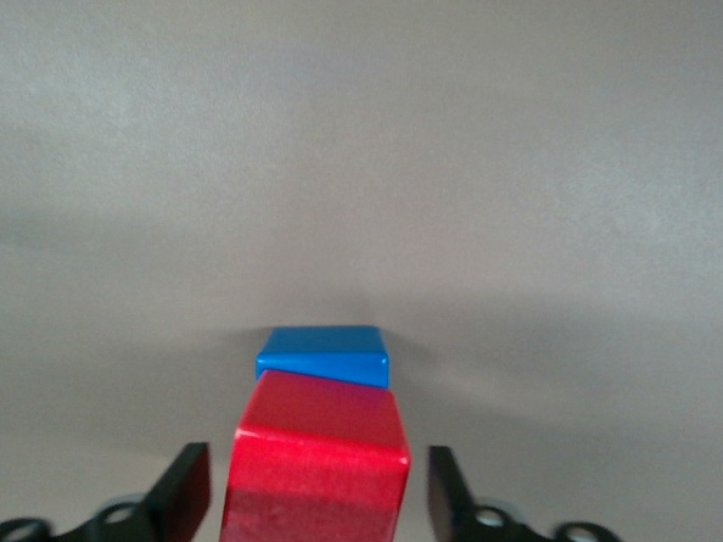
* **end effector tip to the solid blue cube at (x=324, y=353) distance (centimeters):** 3.9
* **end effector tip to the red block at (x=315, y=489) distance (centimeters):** 3.7
